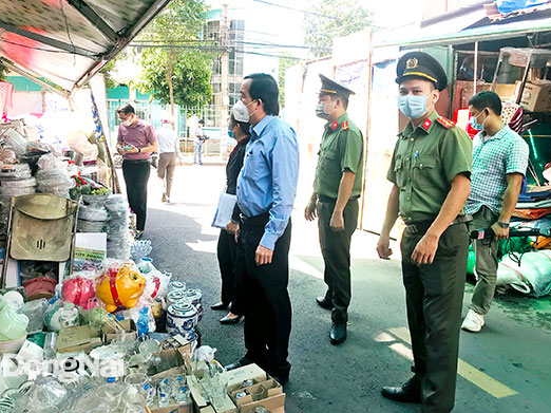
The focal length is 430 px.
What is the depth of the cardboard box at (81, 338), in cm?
239.6
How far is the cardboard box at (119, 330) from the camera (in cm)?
248.4
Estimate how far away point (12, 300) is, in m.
2.885
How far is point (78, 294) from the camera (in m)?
3.080
